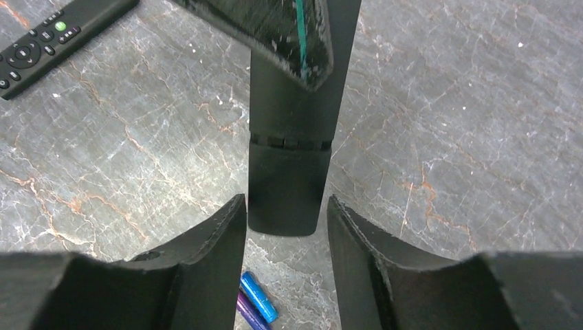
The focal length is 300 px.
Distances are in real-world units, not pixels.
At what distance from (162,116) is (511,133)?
32.7 cm

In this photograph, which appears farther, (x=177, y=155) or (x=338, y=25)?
(x=177, y=155)

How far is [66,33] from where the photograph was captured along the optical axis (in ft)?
0.883

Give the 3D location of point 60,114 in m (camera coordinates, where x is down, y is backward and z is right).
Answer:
(-0.047, -0.268, -0.209)

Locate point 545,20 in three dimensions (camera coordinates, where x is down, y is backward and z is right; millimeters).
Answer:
(-150, -306, 265)

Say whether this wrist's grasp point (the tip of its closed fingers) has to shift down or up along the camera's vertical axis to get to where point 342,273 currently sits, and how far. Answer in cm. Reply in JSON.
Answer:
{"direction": "down", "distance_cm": 1.9}

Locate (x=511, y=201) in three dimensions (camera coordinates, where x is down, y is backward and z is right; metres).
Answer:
(0.032, -0.265, 0.199)

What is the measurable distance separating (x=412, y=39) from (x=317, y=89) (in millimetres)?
233

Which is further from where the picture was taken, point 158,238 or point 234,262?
point 158,238

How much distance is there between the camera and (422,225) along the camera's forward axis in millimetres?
257

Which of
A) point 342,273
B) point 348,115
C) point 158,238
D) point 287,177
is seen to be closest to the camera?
point 342,273

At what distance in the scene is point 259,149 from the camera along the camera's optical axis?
13.4 centimetres

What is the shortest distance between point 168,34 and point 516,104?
1.131 feet

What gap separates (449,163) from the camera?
270 mm

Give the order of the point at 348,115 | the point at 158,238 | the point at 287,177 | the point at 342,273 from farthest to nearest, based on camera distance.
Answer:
1. the point at 348,115
2. the point at 158,238
3. the point at 287,177
4. the point at 342,273

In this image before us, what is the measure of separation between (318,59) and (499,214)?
250mm

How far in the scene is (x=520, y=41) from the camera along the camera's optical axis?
300 mm

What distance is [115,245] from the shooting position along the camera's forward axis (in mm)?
246

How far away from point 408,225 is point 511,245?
0.092m

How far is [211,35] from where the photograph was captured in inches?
11.39

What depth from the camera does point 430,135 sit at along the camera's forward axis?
0.902 feet

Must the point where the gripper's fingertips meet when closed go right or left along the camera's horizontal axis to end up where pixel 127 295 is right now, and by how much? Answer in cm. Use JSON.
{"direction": "left", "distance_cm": 2.3}

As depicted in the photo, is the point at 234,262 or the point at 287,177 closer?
the point at 234,262

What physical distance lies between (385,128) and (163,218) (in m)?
0.212

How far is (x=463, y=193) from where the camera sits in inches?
10.42

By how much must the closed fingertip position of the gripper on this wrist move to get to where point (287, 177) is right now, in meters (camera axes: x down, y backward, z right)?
(-0.012, 0.011, 0.000)

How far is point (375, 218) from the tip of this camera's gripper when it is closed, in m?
0.135
